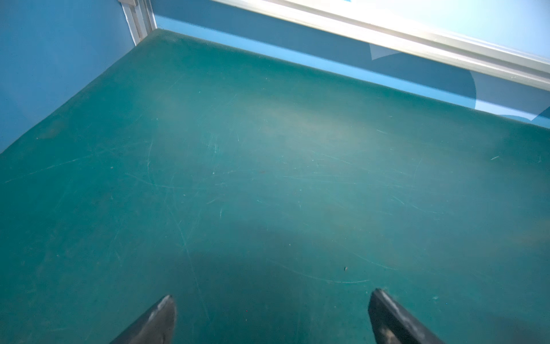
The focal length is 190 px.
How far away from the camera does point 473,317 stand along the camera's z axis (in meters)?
0.158

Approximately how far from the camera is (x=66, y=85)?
0.759ft

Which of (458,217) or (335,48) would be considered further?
(335,48)

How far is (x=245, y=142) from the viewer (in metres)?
0.218

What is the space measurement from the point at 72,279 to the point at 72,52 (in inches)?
10.35

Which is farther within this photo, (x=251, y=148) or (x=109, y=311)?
(x=251, y=148)

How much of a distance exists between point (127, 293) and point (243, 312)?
7.7 centimetres

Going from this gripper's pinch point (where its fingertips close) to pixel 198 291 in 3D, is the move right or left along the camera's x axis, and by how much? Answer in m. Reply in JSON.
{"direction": "left", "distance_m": 0.050}

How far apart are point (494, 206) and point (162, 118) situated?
1.332 ft

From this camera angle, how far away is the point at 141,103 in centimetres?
22.6

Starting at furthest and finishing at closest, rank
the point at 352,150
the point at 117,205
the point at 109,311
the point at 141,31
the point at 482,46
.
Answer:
1. the point at 141,31
2. the point at 482,46
3. the point at 352,150
4. the point at 117,205
5. the point at 109,311

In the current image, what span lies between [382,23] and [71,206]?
1.326 ft

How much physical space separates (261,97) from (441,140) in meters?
0.278

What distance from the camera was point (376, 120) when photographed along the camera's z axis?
0.290m

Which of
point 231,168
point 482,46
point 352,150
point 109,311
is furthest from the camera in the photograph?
point 482,46

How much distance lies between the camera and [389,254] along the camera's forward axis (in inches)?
6.87

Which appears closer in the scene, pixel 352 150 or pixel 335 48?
pixel 352 150

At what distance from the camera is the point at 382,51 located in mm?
325

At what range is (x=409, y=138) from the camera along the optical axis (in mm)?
278

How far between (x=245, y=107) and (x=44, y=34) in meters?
0.220

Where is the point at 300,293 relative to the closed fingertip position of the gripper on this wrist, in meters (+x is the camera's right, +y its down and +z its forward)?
(0.023, 0.023, 0.050)

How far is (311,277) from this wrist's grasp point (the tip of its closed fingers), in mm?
68

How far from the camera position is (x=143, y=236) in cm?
14.7

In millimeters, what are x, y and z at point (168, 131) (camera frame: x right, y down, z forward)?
(-111, -57, 209)

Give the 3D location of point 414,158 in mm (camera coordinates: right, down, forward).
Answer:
(190, -36, 256)

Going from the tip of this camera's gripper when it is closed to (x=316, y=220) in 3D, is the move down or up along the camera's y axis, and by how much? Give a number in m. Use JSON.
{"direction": "up", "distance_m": 0.023}

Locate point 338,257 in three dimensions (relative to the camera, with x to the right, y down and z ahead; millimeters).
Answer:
(58, 55, 165)
